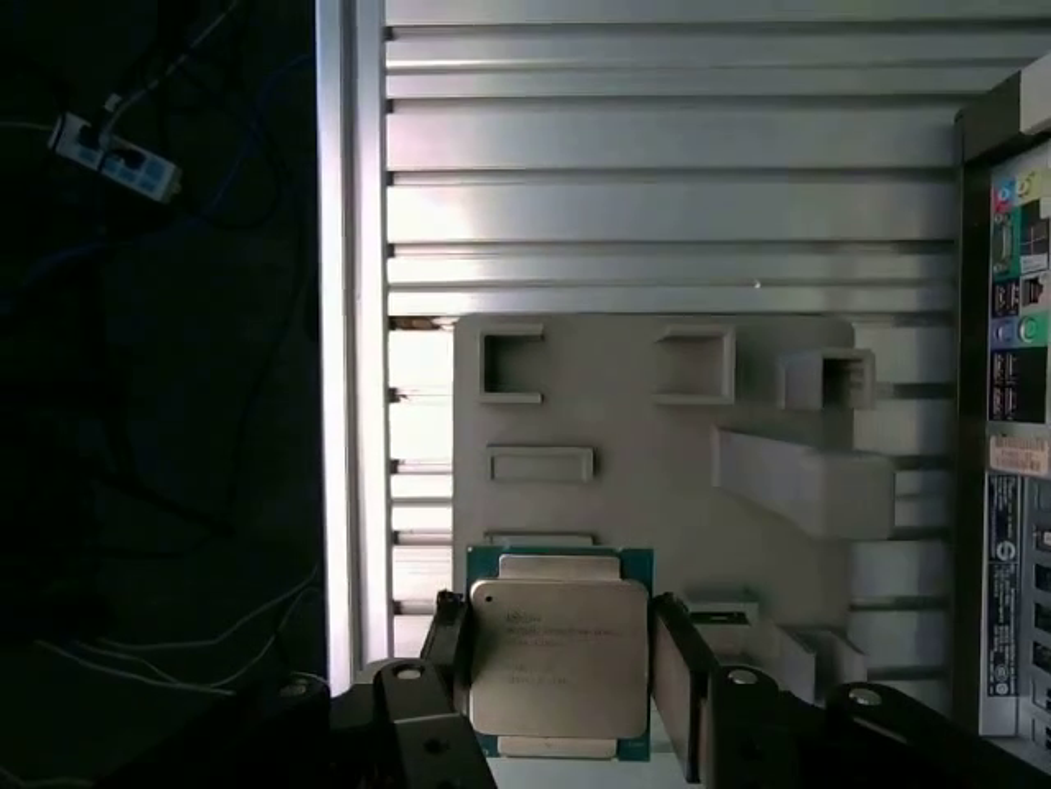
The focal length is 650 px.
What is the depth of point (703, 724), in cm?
11.1
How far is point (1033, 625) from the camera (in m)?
0.333
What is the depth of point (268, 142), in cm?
118.5
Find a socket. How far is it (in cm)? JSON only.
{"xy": [155, 179], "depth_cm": 118.1}
